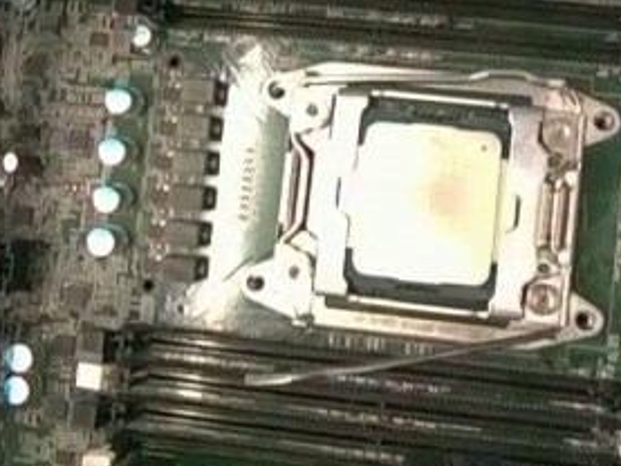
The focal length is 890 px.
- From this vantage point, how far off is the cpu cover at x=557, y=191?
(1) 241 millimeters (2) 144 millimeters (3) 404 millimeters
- 1
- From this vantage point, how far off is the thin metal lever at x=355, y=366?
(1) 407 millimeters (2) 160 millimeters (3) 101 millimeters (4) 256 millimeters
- 4
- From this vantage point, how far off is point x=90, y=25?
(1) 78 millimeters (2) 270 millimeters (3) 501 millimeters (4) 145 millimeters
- 2
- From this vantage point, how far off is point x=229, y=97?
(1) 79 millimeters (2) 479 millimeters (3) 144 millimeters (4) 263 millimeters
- 4
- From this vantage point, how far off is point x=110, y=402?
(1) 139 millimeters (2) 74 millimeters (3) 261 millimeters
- 3
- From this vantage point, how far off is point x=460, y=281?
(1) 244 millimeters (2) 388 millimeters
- 1
